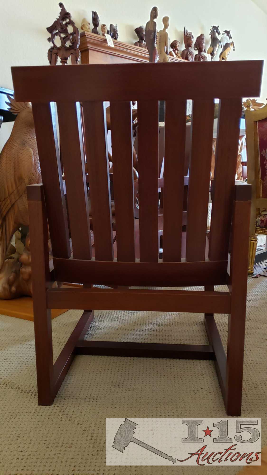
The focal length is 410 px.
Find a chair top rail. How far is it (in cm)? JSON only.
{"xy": [135, 90], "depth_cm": 100.1}
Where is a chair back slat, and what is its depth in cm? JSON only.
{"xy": [174, 179], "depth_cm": 107.2}
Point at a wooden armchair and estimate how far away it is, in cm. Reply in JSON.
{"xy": [126, 262], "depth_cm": 114.8}
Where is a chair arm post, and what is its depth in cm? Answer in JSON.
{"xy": [40, 292], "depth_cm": 114.3}
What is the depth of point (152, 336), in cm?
159.1
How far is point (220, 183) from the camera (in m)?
1.071
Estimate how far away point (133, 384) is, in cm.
128.7
